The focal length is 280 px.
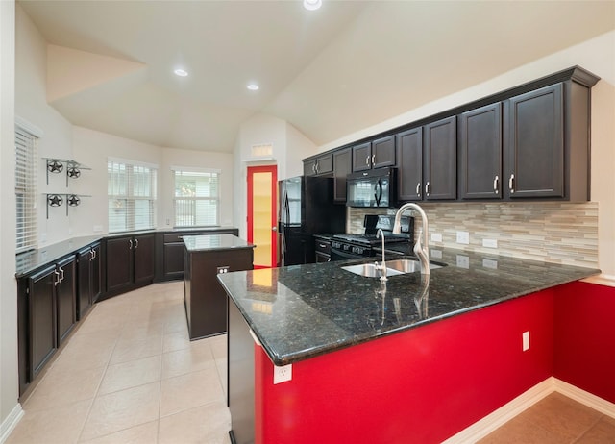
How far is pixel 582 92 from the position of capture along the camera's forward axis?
1910mm

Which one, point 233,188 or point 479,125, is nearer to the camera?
point 479,125

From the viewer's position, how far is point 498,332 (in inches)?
67.2

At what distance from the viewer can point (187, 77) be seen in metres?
3.99

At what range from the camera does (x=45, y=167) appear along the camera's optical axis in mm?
3342

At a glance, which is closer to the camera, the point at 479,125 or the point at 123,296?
the point at 479,125

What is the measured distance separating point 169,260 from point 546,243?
5.60 m

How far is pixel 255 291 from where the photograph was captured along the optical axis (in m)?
1.46

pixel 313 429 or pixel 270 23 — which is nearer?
pixel 313 429

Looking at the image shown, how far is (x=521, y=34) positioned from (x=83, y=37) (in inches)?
167

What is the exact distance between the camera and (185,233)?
5.60m

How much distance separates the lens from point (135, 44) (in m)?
3.22

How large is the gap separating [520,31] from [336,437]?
115 inches

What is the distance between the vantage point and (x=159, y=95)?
455 centimetres

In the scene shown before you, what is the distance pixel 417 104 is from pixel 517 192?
1691mm

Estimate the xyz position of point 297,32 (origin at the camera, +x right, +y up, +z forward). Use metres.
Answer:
(-0.11, 2.02, 2.98)

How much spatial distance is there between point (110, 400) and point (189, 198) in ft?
14.9

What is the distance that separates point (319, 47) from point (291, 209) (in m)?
2.31

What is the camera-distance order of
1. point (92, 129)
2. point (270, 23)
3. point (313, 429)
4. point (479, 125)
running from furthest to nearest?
point (92, 129)
point (270, 23)
point (479, 125)
point (313, 429)

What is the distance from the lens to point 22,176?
2930 mm

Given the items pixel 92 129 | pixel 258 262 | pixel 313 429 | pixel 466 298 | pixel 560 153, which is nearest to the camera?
pixel 313 429

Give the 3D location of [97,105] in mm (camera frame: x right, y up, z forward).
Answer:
(-2965, 1649, 3965)

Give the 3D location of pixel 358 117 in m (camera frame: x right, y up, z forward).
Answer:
(0.74, 1.50, 4.04)
